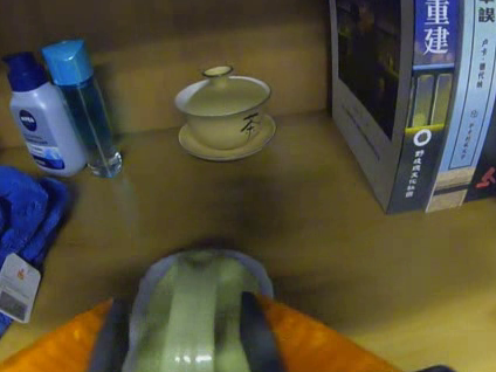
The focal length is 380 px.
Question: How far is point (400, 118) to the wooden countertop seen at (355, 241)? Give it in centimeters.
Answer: 10.2 cm

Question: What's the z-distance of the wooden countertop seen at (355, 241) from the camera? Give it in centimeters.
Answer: 26.8 cm

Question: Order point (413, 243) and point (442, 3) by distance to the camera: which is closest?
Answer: Point (442, 3)

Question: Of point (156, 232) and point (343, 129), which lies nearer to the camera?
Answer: Point (156, 232)

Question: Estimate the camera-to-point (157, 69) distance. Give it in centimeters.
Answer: 38.4 cm

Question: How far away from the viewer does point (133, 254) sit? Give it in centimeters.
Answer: 27.4 cm

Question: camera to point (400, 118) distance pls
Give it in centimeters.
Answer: 23.9 cm

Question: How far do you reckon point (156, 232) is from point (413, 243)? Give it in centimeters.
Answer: 19.5 cm

